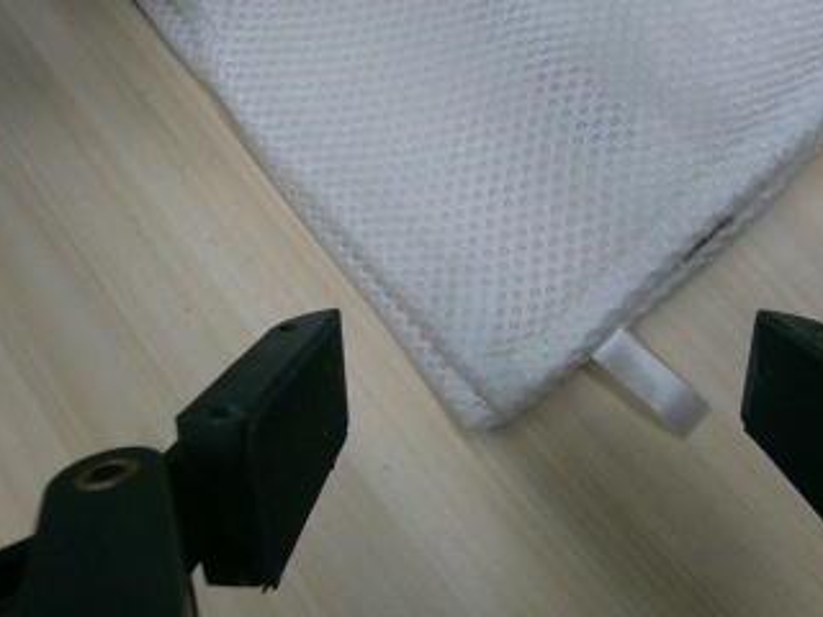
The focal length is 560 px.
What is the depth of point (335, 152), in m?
0.163
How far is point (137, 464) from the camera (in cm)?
6.3
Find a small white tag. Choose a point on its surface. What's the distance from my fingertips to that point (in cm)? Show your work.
Where the fingertips would meet: at (539, 340), depth ≈ 11.2 cm
Small white tag: at (651, 386), depth ≈ 14.2 cm
Ahead = object depth − fingertip depth = 14.2 − 11.2 = 3.0 cm
Right of the fingertips ≈ 3.1 cm
Down from the fingertips ≈ 1.4 cm
Total distance = √(ahead² + right² + down²) = √(3.0² + 3.1² + 1.4²) = 4.5 cm
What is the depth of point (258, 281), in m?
0.162
